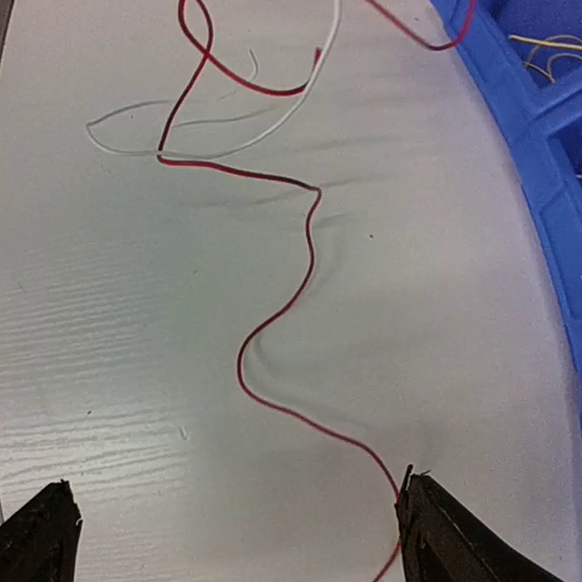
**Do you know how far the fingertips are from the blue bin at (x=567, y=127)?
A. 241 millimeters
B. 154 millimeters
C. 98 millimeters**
A.

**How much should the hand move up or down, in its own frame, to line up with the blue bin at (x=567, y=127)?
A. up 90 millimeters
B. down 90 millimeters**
A.

